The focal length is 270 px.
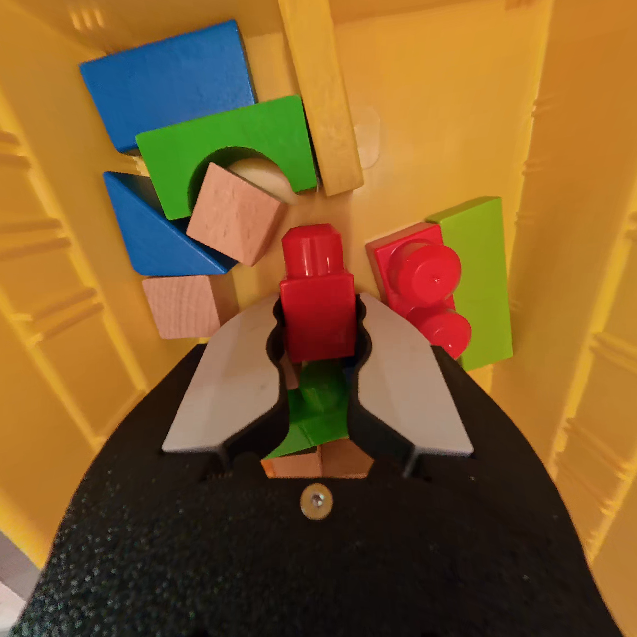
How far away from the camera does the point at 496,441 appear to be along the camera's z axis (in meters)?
0.063

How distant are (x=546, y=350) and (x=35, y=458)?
20.4 cm

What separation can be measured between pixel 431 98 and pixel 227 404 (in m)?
0.147

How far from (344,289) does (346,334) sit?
2.1 cm

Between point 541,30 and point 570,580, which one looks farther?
point 541,30

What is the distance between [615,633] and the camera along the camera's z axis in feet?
0.128

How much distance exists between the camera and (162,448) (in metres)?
0.061

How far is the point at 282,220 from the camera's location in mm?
133

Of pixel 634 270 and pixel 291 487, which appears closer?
pixel 291 487

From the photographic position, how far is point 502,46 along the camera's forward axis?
0.362ft

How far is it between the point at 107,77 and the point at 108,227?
5.4 centimetres

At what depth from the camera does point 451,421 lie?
2.65 inches

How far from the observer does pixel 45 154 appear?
85mm

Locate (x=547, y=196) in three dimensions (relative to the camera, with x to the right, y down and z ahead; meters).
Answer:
(0.103, -0.055, 0.120)

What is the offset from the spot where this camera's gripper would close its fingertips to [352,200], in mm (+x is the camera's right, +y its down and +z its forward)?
(17, -47, -11)

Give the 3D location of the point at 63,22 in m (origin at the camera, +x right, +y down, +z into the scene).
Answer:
(-0.083, -0.097, 0.087)

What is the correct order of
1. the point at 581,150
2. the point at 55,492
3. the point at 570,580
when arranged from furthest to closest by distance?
1. the point at 581,150
2. the point at 55,492
3. the point at 570,580

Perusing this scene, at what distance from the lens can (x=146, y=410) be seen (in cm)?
7.0

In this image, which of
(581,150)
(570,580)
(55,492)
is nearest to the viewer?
(570,580)

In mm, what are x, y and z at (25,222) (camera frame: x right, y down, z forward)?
(-85, -28, 78)

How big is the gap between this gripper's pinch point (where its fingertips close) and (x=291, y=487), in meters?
0.102

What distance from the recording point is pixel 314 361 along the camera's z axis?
154mm

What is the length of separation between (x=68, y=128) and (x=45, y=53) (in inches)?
0.84

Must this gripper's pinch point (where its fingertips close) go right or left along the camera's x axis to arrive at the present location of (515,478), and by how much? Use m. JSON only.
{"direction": "right", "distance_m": 0.041}

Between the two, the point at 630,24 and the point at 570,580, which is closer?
the point at 570,580

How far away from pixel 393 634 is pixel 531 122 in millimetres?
179

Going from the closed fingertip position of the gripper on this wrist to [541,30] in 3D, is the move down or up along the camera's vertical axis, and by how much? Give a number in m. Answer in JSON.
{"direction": "up", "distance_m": 0.106}
